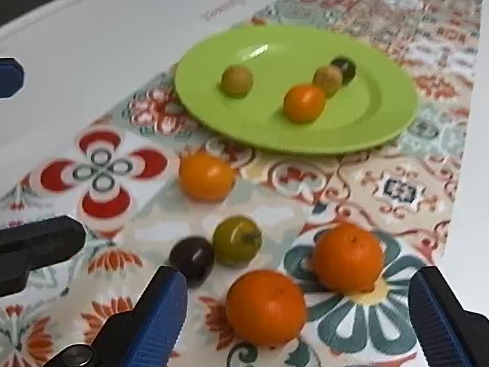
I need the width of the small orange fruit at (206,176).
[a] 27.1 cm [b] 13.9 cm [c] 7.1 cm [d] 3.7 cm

[d] 3.7 cm

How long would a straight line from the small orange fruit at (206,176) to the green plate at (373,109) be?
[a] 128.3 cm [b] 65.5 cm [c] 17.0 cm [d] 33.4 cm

[c] 17.0 cm

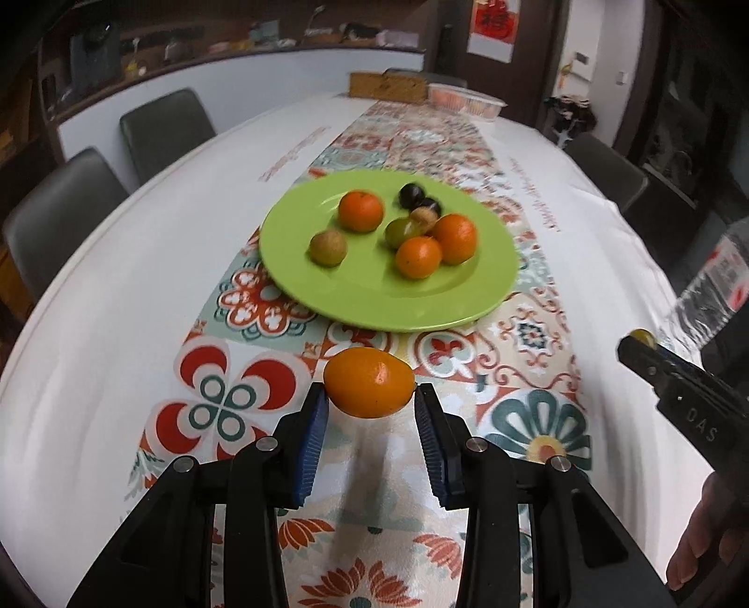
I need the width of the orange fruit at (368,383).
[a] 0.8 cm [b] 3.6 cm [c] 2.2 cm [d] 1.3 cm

[b] 3.6 cm

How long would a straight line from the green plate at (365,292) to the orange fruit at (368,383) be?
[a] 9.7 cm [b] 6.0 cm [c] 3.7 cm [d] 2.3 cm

[a] 9.7 cm

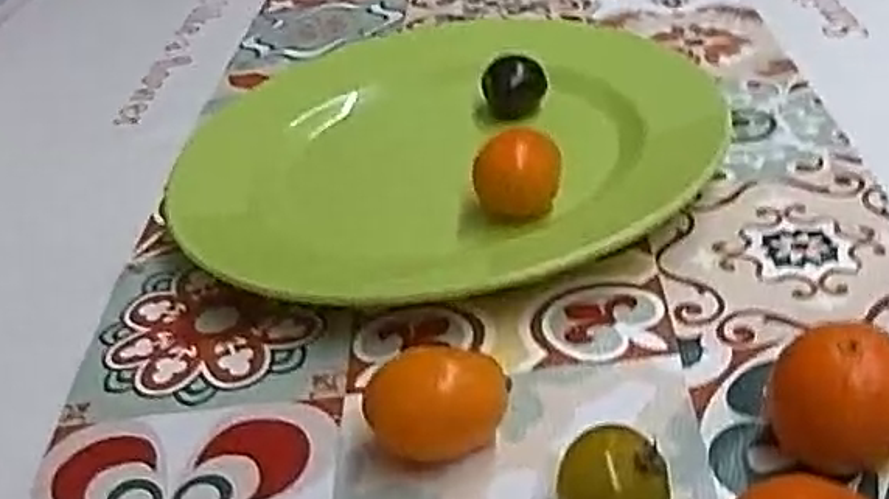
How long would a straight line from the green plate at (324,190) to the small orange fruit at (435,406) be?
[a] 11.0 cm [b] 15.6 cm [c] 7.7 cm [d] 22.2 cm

[b] 15.6 cm

